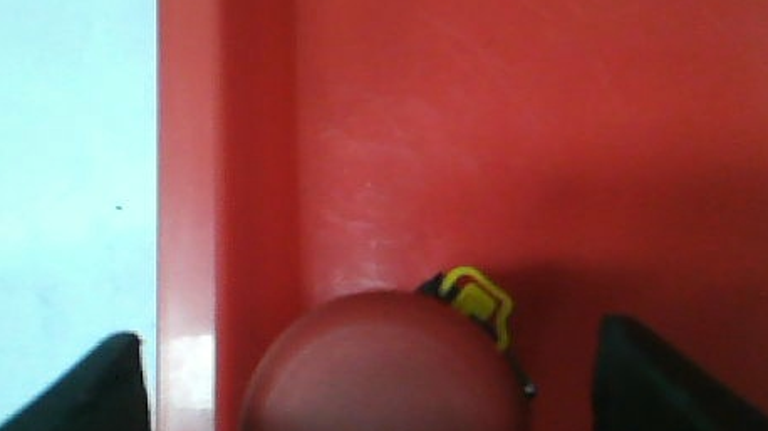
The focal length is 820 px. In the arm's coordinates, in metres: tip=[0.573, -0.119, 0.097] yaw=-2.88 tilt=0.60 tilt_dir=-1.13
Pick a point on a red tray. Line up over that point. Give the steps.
Red tray: at (574, 47)
Where the gripper would land: (386, 389)
Error right in the picture ~ 0.038 m
Error up in the picture ~ 0.074 m
Picture right, in the arm's axes = (cos(yaw), sin(yaw)) = (cos(-2.88), sin(-2.88)) = (-0.966, -0.259)
Picture up, in the arm's axes = (-sin(yaw), cos(yaw)) = (0.259, -0.966)
Move = error right * picture right + error up * picture up = 0.038 * (-0.966, -0.259) + 0.074 * (0.259, -0.966) = (-0.018, -0.081) m
New position = tip + move = (0.573, -0.119) + (-0.018, -0.081) = (0.555, -0.200) m
Length of the move = sqrt((-0.018)**2 + (-0.081)**2) = 0.083 m
Already lined up (within 0.02 m)? 0.083 >= 0.02, so no
